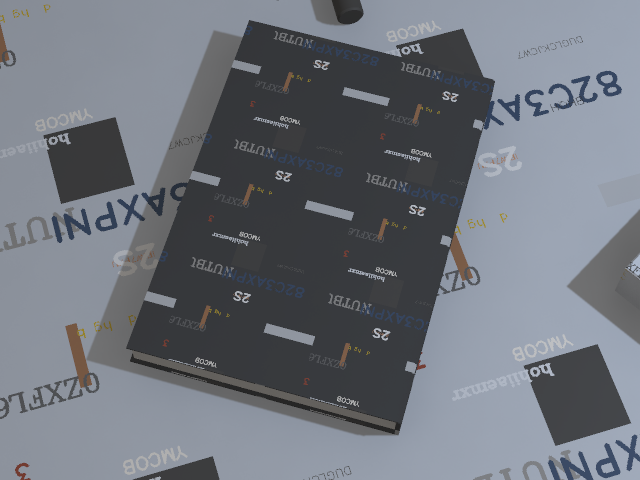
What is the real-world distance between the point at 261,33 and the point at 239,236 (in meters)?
0.120

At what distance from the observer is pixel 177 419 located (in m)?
0.680

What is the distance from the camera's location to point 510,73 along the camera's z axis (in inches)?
30.26

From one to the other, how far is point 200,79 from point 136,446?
204 millimetres

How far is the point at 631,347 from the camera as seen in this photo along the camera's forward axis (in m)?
0.698

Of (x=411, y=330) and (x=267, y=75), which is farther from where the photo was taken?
(x=267, y=75)

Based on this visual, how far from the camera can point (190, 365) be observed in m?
0.674

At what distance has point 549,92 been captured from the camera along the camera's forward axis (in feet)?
2.505

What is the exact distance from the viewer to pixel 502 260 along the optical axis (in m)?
0.719

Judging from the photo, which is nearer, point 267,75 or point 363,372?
point 363,372

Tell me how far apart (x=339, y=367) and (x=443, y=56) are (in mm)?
195

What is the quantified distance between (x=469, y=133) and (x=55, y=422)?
250 mm

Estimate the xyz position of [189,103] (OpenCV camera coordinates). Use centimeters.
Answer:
(-6.9, -7.2, 75.8)

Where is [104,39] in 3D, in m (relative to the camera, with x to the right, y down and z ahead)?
(-0.116, -0.108, 0.776)

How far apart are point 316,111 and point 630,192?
166 mm

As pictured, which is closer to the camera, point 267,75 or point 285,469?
point 285,469

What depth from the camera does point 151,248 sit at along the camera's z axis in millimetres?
720

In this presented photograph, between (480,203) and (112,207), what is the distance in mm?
187

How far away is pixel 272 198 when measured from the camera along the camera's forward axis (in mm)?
714

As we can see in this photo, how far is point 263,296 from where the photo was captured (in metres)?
0.690

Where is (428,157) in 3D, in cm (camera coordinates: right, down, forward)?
(5.4, -4.1, 72.5)
